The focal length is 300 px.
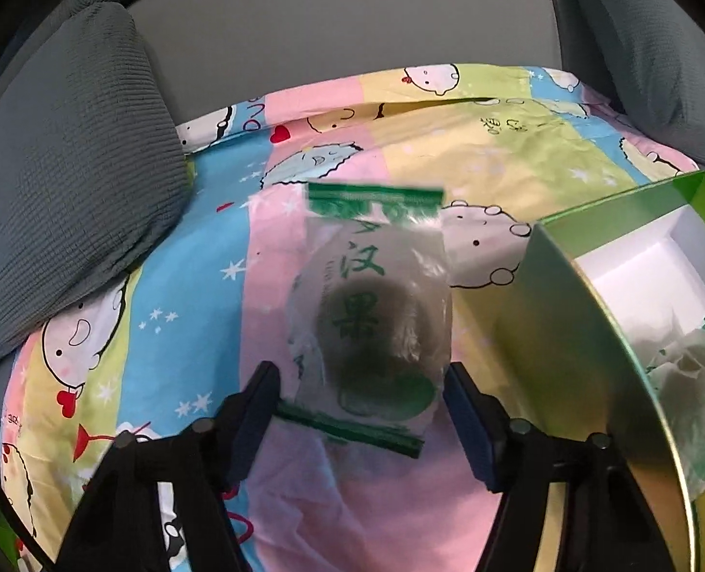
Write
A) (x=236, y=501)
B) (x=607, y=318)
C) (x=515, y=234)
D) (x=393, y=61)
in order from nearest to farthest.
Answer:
(x=607, y=318), (x=236, y=501), (x=515, y=234), (x=393, y=61)

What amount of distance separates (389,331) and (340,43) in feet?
1.21

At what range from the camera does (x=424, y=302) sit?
0.10 meters

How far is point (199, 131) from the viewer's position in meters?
0.31

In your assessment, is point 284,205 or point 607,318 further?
point 284,205

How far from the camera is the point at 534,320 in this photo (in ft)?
0.29

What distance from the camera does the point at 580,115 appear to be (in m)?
0.27

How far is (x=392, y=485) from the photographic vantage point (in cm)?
10.4

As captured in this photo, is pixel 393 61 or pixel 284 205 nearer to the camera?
pixel 284 205

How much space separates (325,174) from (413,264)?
0.544ft

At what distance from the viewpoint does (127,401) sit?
15.6 centimetres

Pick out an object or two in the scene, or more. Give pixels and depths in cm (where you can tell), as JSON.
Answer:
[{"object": "similar packet", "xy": [697, 387]}, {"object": "cartoon bedsheet", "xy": [315, 517], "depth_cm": 10.0}]

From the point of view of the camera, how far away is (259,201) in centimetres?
23.5

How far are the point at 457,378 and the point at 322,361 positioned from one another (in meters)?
0.05

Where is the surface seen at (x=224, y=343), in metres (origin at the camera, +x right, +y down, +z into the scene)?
(-0.078, 0.035, 0.167)

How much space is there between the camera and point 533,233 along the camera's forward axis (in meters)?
0.08

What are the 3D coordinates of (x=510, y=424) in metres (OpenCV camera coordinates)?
(0.045, 0.039, 0.069)

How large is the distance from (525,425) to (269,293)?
0.16 m
